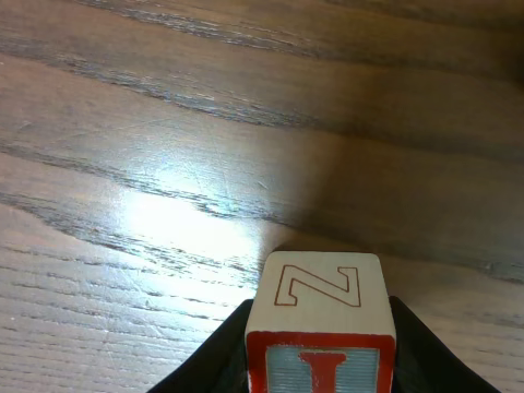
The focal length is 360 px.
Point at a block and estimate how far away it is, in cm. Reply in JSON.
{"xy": [320, 326], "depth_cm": 7.0}
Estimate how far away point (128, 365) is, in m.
0.12
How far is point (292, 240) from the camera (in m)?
0.10
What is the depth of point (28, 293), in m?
0.11
